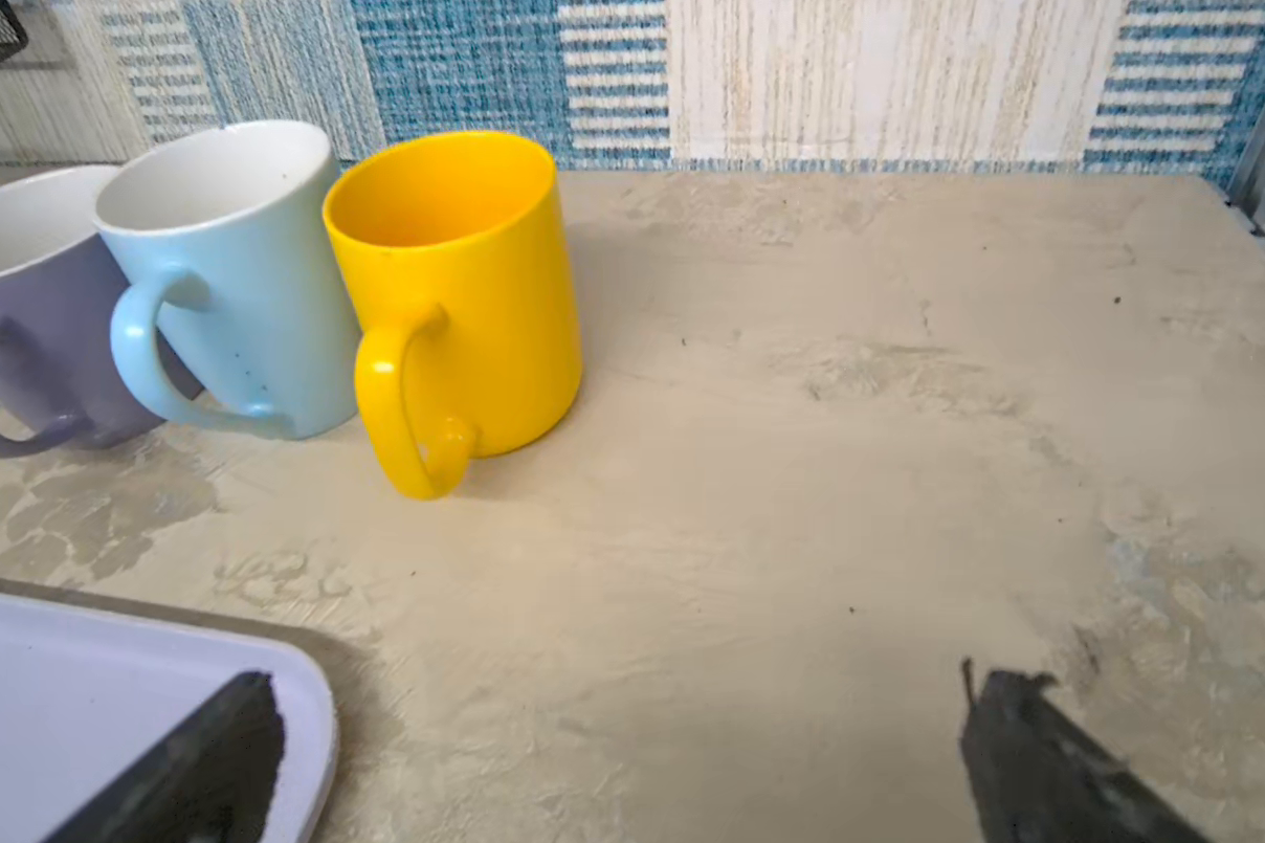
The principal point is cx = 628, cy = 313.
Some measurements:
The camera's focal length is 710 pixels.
Give the position of the handle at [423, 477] in the camera frame (x right, y down, z forward), in centimeters.
Answer:
(-6.4, 4.7, 22.5)
